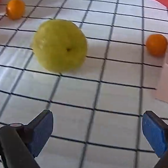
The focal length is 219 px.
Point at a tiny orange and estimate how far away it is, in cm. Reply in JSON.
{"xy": [156, 45], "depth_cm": 27.0}
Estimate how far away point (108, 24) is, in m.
0.334
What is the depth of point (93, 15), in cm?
35.4
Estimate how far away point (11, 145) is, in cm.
7.5
